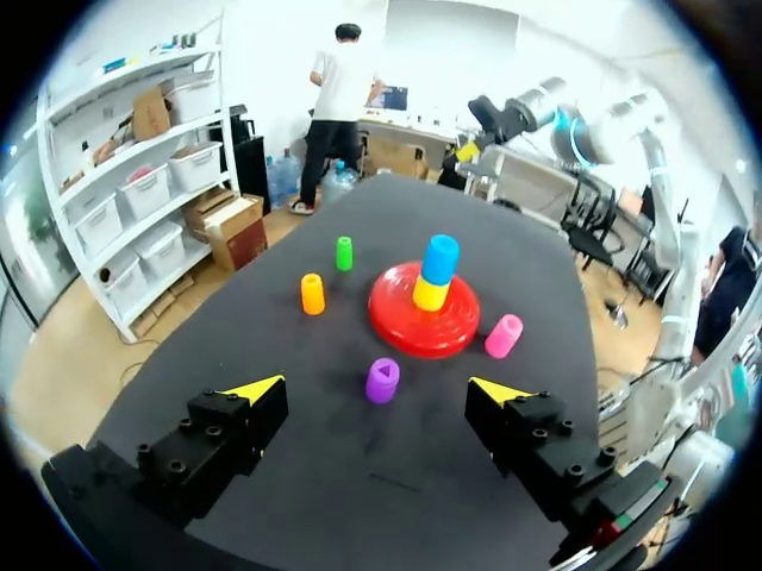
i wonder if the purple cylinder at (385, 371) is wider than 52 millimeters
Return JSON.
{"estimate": false}
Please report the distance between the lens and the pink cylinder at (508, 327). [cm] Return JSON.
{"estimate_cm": 33.5}
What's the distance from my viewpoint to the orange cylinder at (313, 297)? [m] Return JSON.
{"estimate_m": 0.353}
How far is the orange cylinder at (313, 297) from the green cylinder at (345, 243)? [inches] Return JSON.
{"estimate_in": 4.9}
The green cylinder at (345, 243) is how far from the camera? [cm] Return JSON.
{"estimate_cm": 42.7}
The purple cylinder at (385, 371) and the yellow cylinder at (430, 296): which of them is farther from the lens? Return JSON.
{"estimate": "yellow cylinder"}
